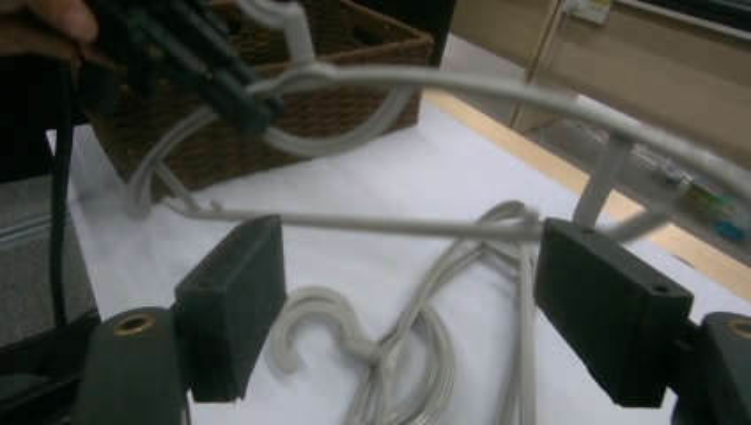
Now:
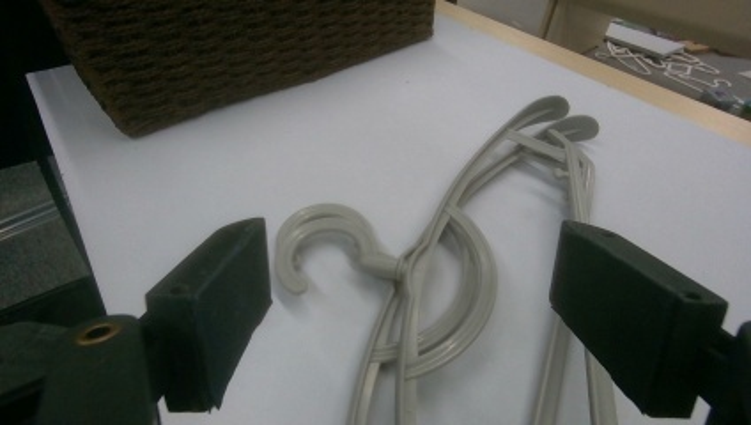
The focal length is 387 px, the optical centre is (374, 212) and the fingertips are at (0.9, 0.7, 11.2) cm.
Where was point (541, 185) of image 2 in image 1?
[498, 278]
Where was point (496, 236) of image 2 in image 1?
[458, 325]
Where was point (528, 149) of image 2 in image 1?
[490, 246]
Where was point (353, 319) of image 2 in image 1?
[334, 397]
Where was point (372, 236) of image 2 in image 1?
[354, 321]
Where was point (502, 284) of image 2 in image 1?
[459, 370]
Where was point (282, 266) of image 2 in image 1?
[276, 344]
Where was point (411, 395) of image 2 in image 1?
out of view
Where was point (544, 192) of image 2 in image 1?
[501, 284]
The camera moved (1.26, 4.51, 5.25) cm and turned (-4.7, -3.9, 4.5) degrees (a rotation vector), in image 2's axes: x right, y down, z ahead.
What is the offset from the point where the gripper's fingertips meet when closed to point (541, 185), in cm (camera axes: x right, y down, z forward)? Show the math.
Same point in image 1: (498, 278)
Lens distortion: small
Corrected for the turn = (498, 278) rotated by (4.7, 3.9, -4.5) degrees = (530, 236)
Parallax in y = 236 − 185 = 51 px
Pixels from centre = 236 − 212 = 24 px
Depth = (focal length × move down − pixels from centre × move ahead) ÷ parallax = (387 × 4.51 − 24 × 5.25) ÷ 51 = (1745.37 − 126) ÷ 51 = 1619.37 ÷ 51 = 31.8 cm
Right of the camera = (x − centre x) × depth ÷ focal length = (541 − 374) × 31.8 ÷ 387 = 13.7 cm
Down from the camera = (y − centre y) × depth ÷ focal length = (185 − 212) × 31.8 ÷ 387 = -2.2 cm
From the fingertips = (right, down, depth) − fingertips = (13.7, -2.2, 31.8) − (0.9, 0.7, 11.2) = (12.8, -2.9, 20.6) cm
Between the fingers? no
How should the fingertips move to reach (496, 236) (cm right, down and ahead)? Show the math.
Same point in image 1: (458, 325)
Lens distortion: small
Corrected for the turn = (458, 325) rotated by (4.7, 3.9, -4.5) degrees = (491, 285)
Parallax in y = 285 − 236 = 49 px
Pixels from centre = 285 − 212 = 73 px
Depth = (focal length × move down − pixels from centre × move ahead) ÷ parallax = (387 × 4.51 − 73 × 5.25) ÷ 49 = (1745.37 − 383.25) ÷ 49 = 1362.12 ÷ 49 = 27.8 cm
Right of the camera = (x − centre x) × depth ÷ focal length = (496 − 374) × 27.8 ÷ 387 = 8.8 cm
Down from the camera = (y − centre y) × depth ÷ focal length = (236 − 212) × 27.8 ÷ 387 = 1.7 cm
From the fingertips = (right, down, depth) − fingertips = (8.8, 1.7, 27.8) − (0.9, 0.7, 11.2) = (7.9, 1.0, 16.6) cm
Between the fingers? no
